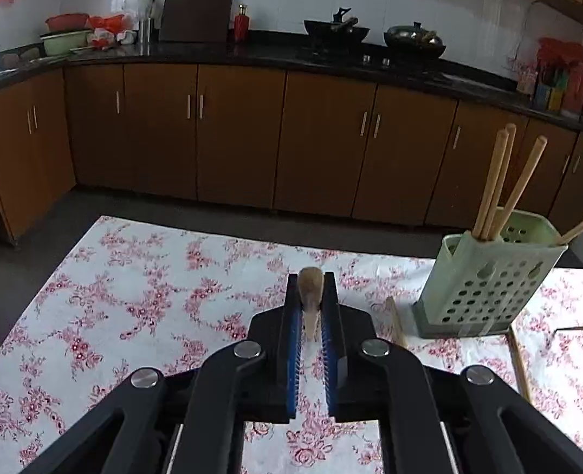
Point (245,101) appears at a camera distance of 1.29 m.
From the look of it, point (368,85) is 1.22 m from the camera.
From the look of it, point (395,171) is 1.44 m from the camera.
distance from point (433,248) to point (368,85) is roughly 0.83 m
The picture puts point (433,248) at a depth of 1.53 m.
From where the picture was taken, point (568,284) is about 0.42 m away.
Measured from the camera, point (489,234) is 0.25 m away.
